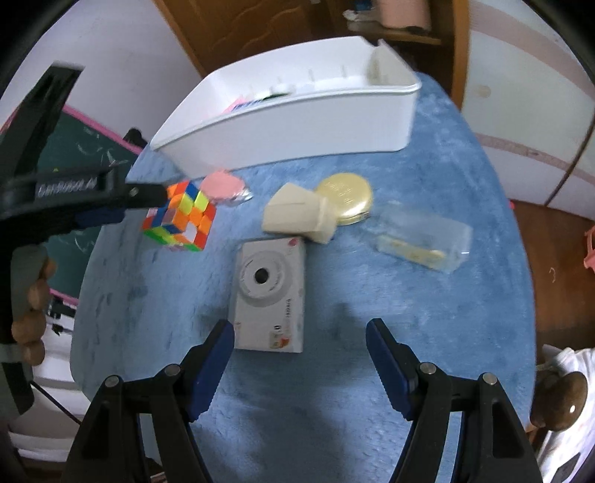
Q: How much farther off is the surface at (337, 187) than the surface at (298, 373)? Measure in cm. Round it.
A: 4 centimeters
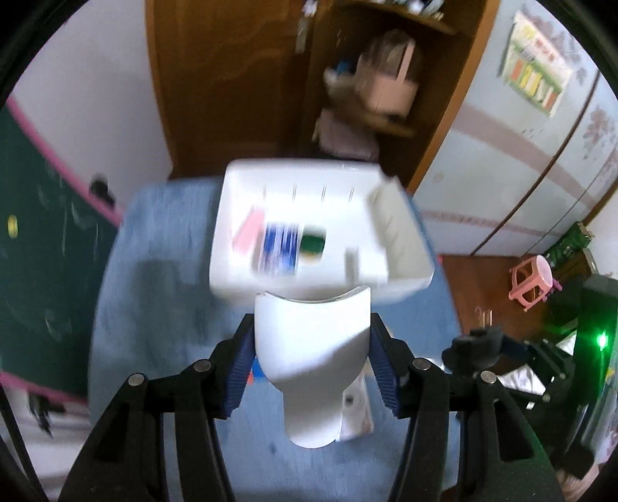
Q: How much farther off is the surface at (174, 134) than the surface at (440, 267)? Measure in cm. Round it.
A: 69 centimeters
